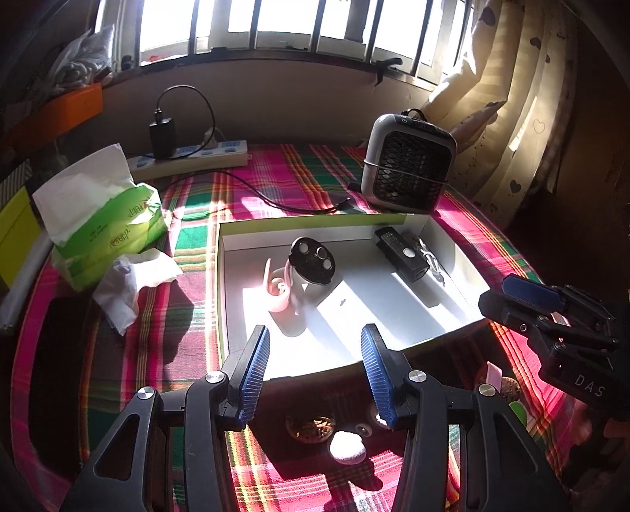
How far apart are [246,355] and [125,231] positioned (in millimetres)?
200

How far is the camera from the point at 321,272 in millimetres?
214

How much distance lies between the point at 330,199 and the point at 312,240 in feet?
0.42

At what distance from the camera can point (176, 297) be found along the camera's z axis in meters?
0.19

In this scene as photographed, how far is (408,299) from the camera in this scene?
220mm

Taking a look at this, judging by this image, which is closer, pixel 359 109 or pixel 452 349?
pixel 452 349

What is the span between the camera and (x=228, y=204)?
287 millimetres

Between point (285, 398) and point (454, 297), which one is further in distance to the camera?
point (454, 297)

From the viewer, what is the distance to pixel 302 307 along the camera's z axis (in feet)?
0.65

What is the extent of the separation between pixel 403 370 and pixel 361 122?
2.004 feet

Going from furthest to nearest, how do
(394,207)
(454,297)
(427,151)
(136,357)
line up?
(394,207) > (427,151) > (454,297) > (136,357)

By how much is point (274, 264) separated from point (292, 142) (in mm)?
423

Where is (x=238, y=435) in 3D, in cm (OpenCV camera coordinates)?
(-4.9, 10.8, 12.3)

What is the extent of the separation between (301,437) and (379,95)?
0.67m

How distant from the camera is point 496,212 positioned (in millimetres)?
738

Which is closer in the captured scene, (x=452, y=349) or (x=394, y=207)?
(x=452, y=349)

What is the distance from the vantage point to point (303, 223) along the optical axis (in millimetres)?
233

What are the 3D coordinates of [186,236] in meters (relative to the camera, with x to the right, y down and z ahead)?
(-0.141, -0.035, 0.240)

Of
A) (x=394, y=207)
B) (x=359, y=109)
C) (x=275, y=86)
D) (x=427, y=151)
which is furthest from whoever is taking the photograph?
(x=359, y=109)

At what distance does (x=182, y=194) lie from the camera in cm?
29.9

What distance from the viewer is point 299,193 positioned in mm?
328

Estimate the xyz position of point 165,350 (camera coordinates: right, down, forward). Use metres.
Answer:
(-0.114, 0.063, 0.153)

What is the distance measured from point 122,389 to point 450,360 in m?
0.27
